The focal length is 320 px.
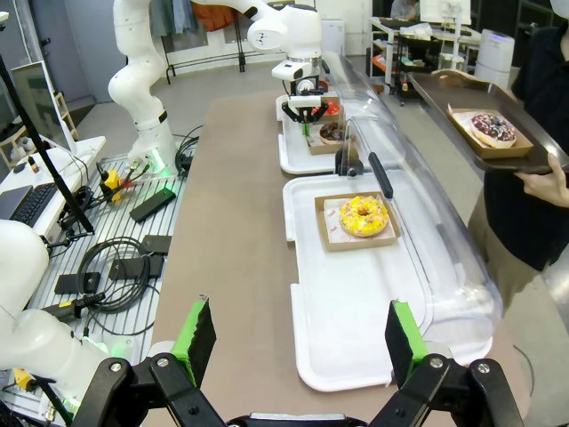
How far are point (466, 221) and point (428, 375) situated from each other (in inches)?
79.51

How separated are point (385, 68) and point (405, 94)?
377 mm

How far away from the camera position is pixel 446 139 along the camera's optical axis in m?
2.469

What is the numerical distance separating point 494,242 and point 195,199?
2.616ft

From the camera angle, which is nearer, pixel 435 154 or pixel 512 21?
pixel 435 154

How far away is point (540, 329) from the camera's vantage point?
1.204 m

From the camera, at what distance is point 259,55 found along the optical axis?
3.853 meters

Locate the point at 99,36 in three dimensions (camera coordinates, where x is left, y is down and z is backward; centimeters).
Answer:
(234.3, -233.3, -310.6)

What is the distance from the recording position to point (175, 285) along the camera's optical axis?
1.853 ft

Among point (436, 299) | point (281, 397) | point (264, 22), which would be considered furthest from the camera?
point (264, 22)

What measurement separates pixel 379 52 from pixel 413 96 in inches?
33.88

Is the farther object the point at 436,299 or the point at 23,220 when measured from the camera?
the point at 23,220

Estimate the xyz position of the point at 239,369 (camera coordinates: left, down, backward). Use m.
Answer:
(0.068, 0.222, -0.445)

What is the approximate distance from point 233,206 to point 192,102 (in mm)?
2839

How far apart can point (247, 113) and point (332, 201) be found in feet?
1.778

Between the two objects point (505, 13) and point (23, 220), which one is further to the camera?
point (505, 13)

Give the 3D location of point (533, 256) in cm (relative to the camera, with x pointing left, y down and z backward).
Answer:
(-62.2, 8.8, -63.2)

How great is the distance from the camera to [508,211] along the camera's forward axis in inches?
26.04

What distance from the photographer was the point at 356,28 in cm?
373.2

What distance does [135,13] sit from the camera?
2.254ft

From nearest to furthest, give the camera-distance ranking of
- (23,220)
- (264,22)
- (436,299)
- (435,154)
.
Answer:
1. (436,299)
2. (264,22)
3. (23,220)
4. (435,154)

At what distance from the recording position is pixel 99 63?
11.102 feet

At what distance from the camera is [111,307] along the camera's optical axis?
2.256 feet
